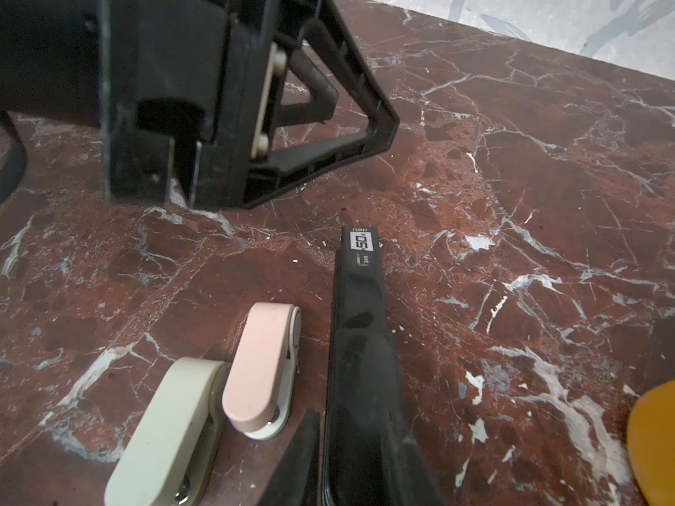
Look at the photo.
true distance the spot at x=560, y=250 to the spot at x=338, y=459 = 22.6cm.
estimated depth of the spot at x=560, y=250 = 22.0cm.
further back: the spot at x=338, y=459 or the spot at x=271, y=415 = The spot at x=271, y=415.
